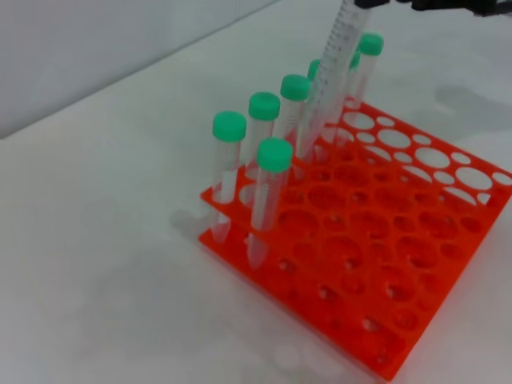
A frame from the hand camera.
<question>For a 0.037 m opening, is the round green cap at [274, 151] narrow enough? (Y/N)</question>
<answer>Y</answer>
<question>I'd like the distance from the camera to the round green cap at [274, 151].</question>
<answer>27.7 cm</answer>
